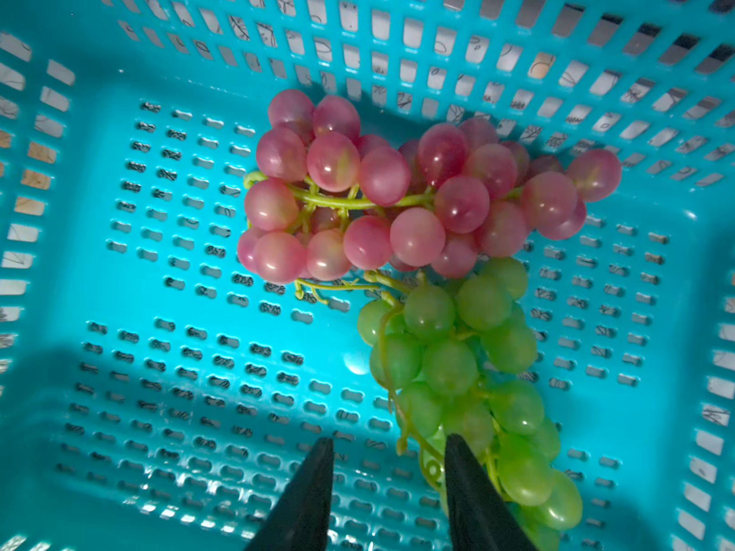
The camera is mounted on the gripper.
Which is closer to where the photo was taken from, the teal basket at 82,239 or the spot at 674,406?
spot at 674,406

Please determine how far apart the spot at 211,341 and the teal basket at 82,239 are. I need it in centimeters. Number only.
7.6

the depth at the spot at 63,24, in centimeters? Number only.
12.9

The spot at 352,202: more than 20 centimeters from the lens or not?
No

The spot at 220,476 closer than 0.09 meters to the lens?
No

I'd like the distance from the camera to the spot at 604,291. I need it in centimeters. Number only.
13.8

